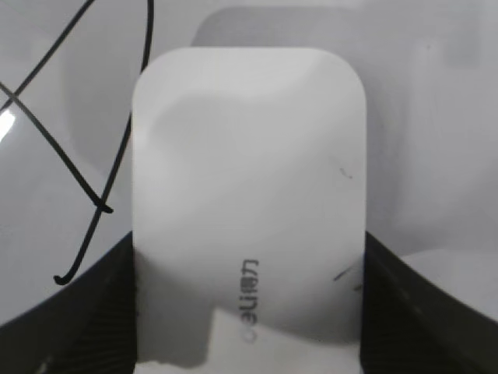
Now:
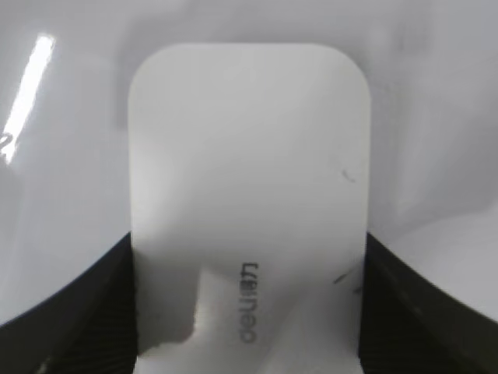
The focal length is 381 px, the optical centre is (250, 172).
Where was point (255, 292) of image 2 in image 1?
moved
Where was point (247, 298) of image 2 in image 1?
moved
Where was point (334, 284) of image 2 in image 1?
moved
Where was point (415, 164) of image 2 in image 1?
out of view
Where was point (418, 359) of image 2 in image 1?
on the gripper
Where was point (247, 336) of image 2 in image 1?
moved
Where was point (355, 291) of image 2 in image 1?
moved
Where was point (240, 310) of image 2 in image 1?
moved
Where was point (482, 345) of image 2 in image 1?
on the gripper
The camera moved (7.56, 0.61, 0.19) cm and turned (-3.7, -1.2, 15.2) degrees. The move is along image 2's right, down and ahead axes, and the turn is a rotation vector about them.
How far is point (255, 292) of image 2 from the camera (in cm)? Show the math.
Same point in image 1: it moved, so can't triangulate
Estimated depth ≈ 10.0 cm
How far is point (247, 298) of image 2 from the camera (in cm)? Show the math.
Same point in image 1: it moved, so can't triangulate
Estimated depth ≈ 10.0 cm
